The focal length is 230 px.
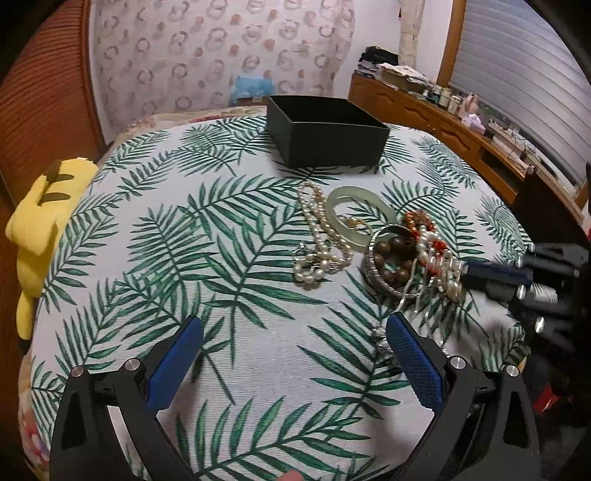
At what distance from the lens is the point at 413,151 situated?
0.331 metres

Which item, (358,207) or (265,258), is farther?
(358,207)

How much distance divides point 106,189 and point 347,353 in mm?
319

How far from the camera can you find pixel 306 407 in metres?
0.106

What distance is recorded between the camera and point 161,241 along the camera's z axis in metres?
0.167

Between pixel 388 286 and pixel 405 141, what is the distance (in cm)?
34.5

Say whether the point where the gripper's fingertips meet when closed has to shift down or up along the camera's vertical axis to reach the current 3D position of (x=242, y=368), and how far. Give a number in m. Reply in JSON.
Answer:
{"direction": "down", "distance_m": 0.033}

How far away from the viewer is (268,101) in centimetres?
26.8

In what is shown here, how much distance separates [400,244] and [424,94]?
6.215 ft

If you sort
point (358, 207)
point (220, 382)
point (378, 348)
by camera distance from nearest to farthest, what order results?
point (220, 382)
point (378, 348)
point (358, 207)

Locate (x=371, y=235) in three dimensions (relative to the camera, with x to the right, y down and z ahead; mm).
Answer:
(67, -15, 191)

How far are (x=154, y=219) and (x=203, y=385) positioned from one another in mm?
152

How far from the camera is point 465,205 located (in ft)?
0.831

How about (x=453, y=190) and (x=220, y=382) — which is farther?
(x=453, y=190)

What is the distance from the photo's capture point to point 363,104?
1.744 meters

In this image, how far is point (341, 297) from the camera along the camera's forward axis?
6.05 inches

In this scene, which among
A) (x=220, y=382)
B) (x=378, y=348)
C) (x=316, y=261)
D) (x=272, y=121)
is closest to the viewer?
(x=220, y=382)

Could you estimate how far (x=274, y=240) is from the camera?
179 millimetres

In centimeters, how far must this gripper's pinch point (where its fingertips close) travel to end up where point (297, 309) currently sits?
1.5

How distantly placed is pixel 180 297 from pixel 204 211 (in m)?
0.086

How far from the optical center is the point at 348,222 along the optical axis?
0.190 metres

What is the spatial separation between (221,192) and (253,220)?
0.173 ft

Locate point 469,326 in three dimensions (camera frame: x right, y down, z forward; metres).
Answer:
(0.147, 0.062, 0.142)

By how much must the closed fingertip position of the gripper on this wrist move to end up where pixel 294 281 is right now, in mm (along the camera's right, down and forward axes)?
(0, -14, 28)

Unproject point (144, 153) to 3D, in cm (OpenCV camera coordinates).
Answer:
(-22.4, -14.5, 26.0)

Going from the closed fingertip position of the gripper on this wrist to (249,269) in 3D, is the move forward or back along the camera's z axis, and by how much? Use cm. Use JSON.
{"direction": "forward", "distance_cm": 3.0}

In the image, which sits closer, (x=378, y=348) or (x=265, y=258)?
(x=378, y=348)
